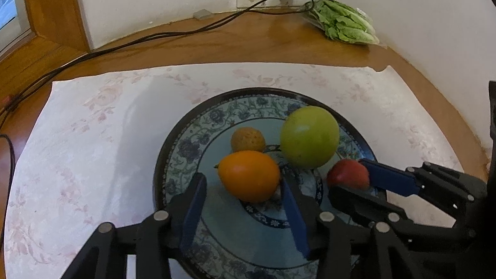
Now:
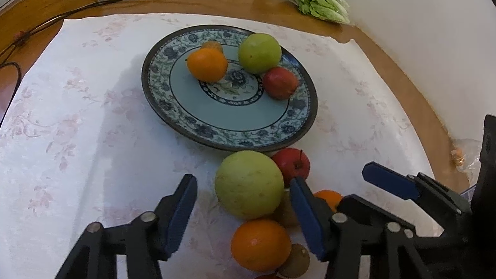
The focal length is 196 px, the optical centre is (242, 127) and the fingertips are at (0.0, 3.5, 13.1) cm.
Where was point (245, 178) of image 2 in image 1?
out of view
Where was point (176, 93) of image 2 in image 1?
[211, 227]
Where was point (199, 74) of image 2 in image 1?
[239, 193]
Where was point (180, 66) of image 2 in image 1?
[205, 169]
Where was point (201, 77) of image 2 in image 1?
[243, 197]
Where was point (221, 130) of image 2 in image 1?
[279, 271]
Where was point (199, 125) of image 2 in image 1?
[251, 273]
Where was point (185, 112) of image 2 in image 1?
[229, 255]
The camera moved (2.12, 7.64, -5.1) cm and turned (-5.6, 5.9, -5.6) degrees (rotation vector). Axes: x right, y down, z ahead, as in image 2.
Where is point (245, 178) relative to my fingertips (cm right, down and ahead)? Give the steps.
Same point in image 1: out of view, so can't triangulate
Estimated depth ≈ 10.4 cm
Right of the camera = (x - centre x) · depth / focal length = (245 - 242) · 10.4 / 196 = 0.2 cm
Down from the camera = (y - centre y) · depth / focal length = (178 - 127) · 10.4 / 196 = 2.7 cm
From the fingertips = (right, down, depth) - fingertips = (0.2, 2.7, 10.4) - (0.0, 3.5, 13.1) = (0.2, -0.8, -2.7) cm
Is that point where the fingertips would close? maybe
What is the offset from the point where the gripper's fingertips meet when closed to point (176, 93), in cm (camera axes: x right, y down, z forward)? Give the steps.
Same point in image 1: (211, 227)
Lens distortion: large, but it has little effect on this depth
Corrected for the turn = (211, 227) rotated by (5.6, -5.9, 5.6) degrees = (183, 202)
Disparity in y = 202 - 93 = 109 px
Pixels from centre = 202 - 127 = 75 px
Depth = (focal length · move down - pixels from centre · move ahead) / disparity = (196 · 7.64 - 75 · (-5.1)) / 109 = (1497.44 - (-382.5)) / 109 = 1879.94 / 109 = 17.2 cm
Right of the camera ≈ -6.1 cm
Down from the camera ≈ -3.1 cm
From the fingertips = (right, down, depth) - fingertips = (-6.1, -3.1, 17.2) - (0.0, 3.5, 13.1) = (-6.1, -6.6, 4.1) cm
Is that point where the fingertips would close? no
